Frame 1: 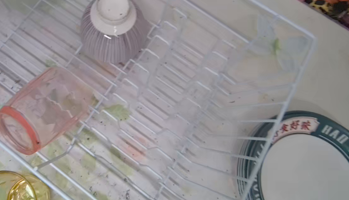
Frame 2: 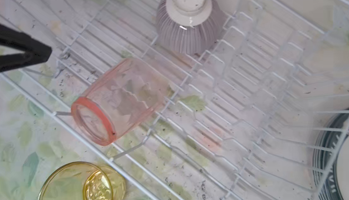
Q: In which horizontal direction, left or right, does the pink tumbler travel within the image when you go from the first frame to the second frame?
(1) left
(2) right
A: (2)
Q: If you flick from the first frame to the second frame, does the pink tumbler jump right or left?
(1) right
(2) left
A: (1)
